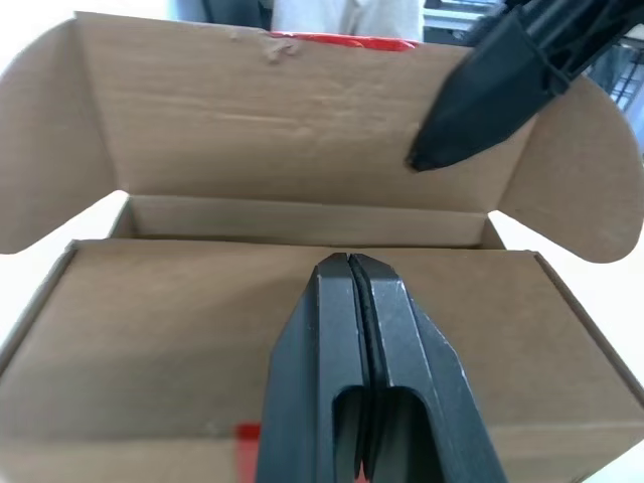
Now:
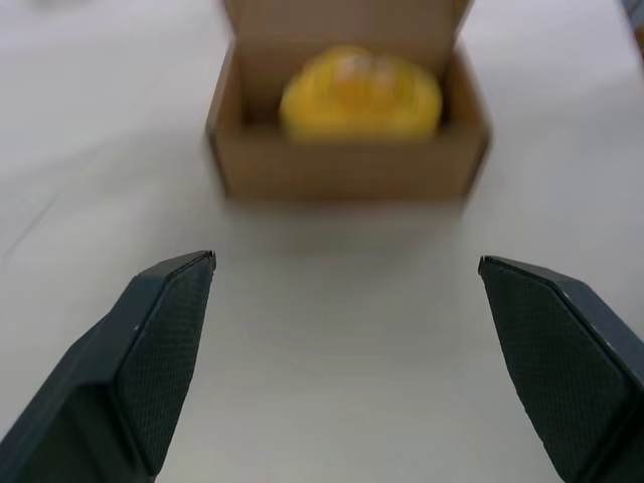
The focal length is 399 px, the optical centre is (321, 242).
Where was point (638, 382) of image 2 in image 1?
on the gripper
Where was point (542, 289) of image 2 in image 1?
on the gripper
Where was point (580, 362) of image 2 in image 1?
on the gripper
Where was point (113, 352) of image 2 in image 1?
on the gripper
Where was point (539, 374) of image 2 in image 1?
on the gripper
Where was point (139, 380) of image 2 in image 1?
on the gripper
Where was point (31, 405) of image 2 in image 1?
on the gripper
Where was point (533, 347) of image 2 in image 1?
on the gripper
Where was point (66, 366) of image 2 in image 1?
on the gripper
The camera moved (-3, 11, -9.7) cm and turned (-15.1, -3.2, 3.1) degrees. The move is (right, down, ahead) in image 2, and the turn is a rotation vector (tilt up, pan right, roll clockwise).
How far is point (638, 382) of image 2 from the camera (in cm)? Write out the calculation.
In image 1: it moves with the camera, so can't triangulate
Estimated depth ≈ 5.5 cm
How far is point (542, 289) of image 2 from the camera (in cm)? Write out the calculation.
In image 1: it moves with the camera, so can't triangulate
Estimated depth ≈ 7.5 cm
